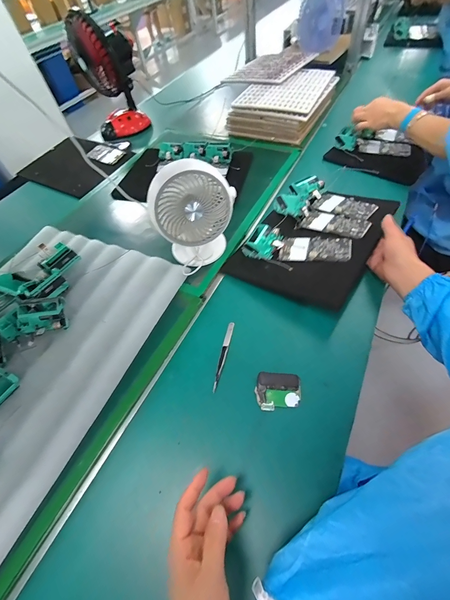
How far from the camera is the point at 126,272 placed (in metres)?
0.566

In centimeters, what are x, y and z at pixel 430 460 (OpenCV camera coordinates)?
(17.7, 13.8, 23.3)

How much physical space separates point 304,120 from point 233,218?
15.15 inches

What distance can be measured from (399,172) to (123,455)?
34.62 inches

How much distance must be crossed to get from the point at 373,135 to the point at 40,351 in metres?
1.011

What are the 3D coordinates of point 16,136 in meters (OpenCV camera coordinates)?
(-0.995, -0.778, 1.294)

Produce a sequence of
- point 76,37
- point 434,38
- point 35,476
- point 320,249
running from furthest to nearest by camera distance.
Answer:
point 434,38 > point 76,37 > point 320,249 > point 35,476

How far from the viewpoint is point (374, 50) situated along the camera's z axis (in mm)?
1285

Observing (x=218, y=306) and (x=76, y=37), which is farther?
(x=76, y=37)

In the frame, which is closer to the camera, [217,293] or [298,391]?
[298,391]

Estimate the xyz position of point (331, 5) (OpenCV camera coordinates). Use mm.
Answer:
(402, -1107, 1019)

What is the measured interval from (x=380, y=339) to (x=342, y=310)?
0.900m

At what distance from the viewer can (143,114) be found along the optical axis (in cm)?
101.9

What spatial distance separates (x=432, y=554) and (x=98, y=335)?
0.494 meters

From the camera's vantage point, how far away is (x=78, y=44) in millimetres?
810

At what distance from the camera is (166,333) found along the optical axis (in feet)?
1.605

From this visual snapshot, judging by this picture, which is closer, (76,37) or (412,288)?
(412,288)

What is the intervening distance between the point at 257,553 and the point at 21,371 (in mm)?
443

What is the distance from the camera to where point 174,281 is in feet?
1.827

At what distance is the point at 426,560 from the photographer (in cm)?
18.2

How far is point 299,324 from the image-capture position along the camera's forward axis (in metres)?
0.481

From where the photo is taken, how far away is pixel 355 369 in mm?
435

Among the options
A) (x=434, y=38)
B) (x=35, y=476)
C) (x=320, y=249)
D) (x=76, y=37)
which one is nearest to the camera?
(x=35, y=476)
